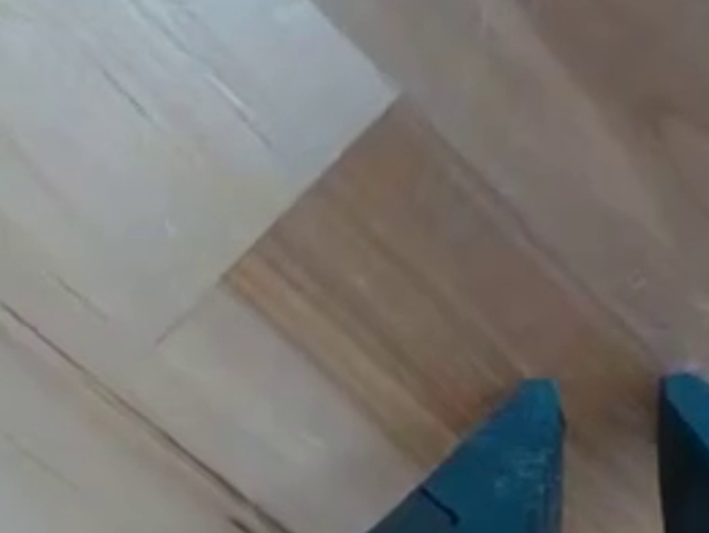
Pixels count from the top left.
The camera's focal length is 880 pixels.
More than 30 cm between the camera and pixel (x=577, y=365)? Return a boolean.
false
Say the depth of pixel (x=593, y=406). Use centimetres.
about 10.8 cm
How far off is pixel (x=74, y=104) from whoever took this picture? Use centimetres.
about 11.0 cm
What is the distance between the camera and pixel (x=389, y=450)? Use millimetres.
about 114 mm
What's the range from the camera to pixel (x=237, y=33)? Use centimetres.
about 10.5 cm
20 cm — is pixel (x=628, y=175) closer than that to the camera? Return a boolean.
true
